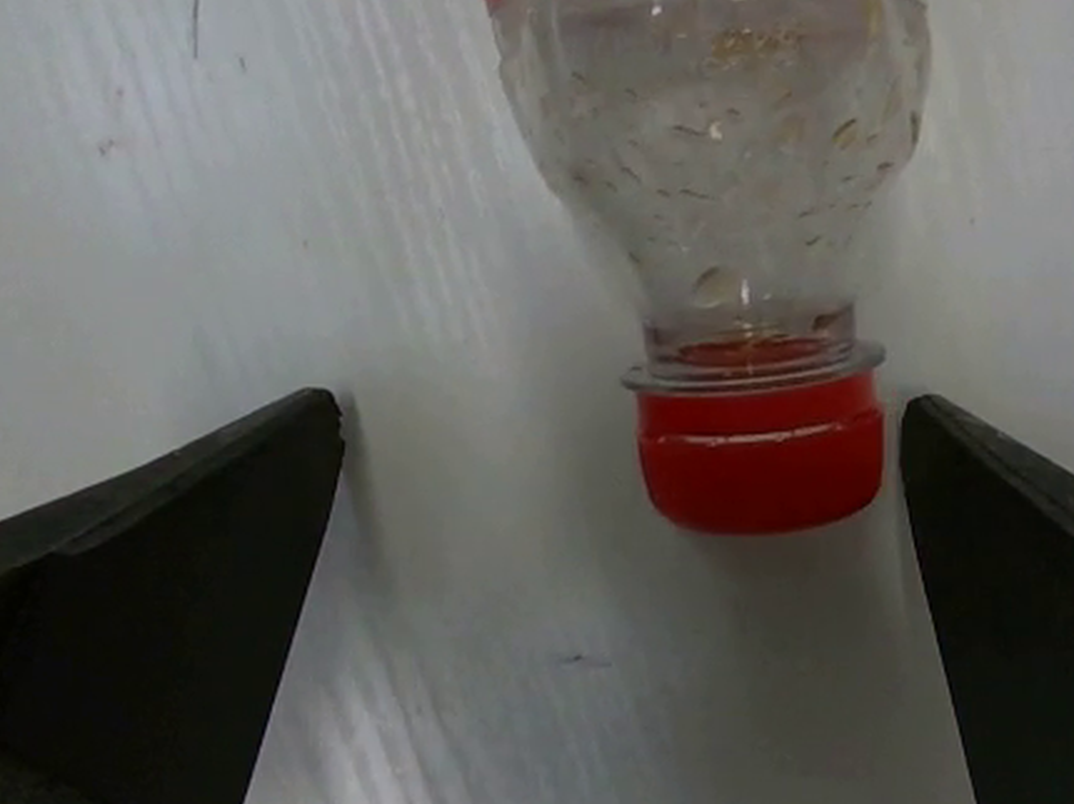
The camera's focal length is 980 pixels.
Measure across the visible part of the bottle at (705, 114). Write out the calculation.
Physical size ≈ 4.5 cm
Edge pixels: (515, 114), (920, 114)
Apparent size = 920 - 515 = 405 px
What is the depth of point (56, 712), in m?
0.081
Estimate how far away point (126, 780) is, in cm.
9.1
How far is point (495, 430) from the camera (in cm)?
15.2
